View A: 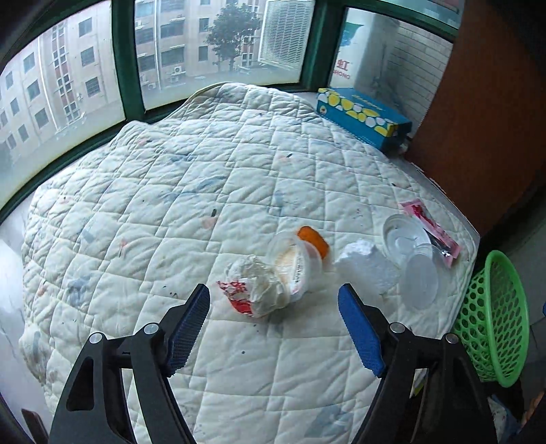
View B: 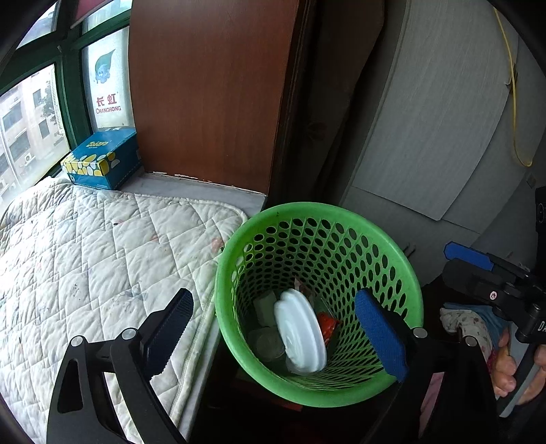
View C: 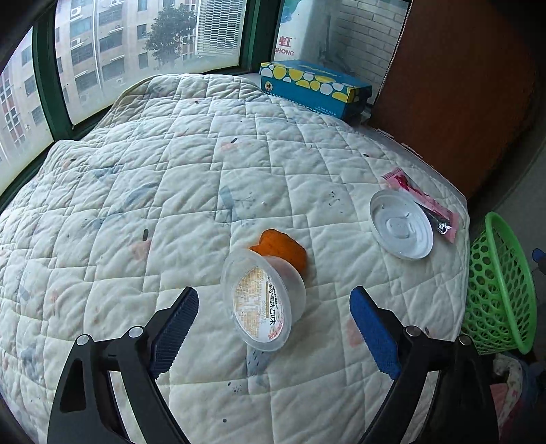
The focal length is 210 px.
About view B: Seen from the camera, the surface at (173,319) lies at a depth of eight centimetres.
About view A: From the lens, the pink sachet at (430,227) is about twenty-six centimetres away.
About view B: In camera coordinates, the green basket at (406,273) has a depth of twenty-five centimetres.
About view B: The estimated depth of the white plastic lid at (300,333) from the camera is thirty-one centimetres.
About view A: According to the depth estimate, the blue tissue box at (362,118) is forty centimetres from the camera.
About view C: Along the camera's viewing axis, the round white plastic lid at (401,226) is twenty-two centimetres out.
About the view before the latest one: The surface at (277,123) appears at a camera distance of twenty-nine centimetres.
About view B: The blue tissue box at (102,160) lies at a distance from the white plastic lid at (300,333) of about forty-nine centimetres.
